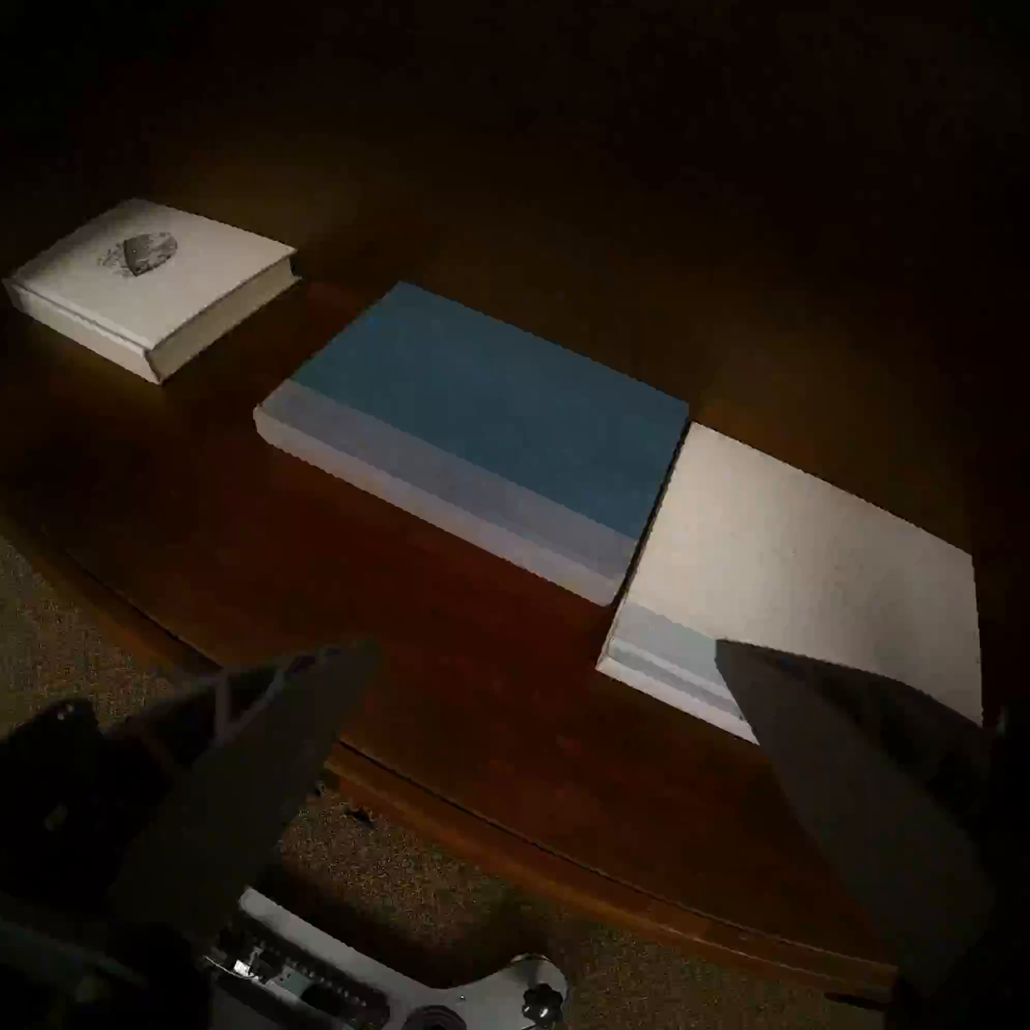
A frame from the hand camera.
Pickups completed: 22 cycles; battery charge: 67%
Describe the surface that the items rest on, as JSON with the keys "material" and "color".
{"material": "wood", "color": "reddish brown"}
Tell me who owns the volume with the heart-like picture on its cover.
I can't tell who owns it from the photo.
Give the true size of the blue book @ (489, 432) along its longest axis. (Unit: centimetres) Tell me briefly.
around 23.9 centimetres
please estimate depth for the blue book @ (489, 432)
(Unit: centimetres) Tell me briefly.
Around 31.0 centimetres.
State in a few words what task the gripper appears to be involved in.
Handling or arranging books
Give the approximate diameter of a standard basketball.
A standard basketball is about 24 centimeters in diameter.
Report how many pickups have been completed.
22 cycles of pickups have been completed.
